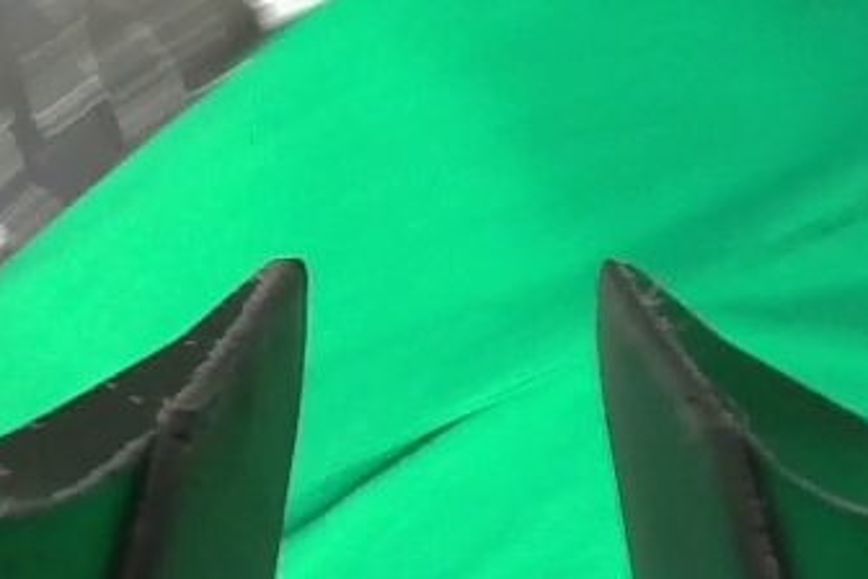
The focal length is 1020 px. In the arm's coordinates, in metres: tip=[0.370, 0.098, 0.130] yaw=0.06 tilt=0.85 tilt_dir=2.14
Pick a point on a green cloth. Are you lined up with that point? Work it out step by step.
Green cloth: pixel (647, 52)
Where the gripper would land if lowered straight down: (676, 171)
Offset right in the picture ≈ -0.008 m
Offset up in the picture ≈ 0.029 m
Picture right, in the arm's axes = (cos(yaw), sin(yaw)) = (cos(0.06), sin(0.06)) = (0.998, 0.060)
Picture up, in the arm's axes = (-sin(yaw), cos(yaw)) = (-0.060, 0.998)
Move = offset right × picture right + offset up × picture up = -0.008 × (0.998, 0.060) + 0.029 × (-0.060, 0.998) = (-0.010, 0.028) m
Goal = tip + move = (0.370, 0.098) + (-0.010, 0.028) = (0.360, 0.126) m
Length of the move = √((-0.010)² + 0.028²) = 0.030 m
Lined up (within 0.02 m)? 0.030 ≥ 0.02, so no
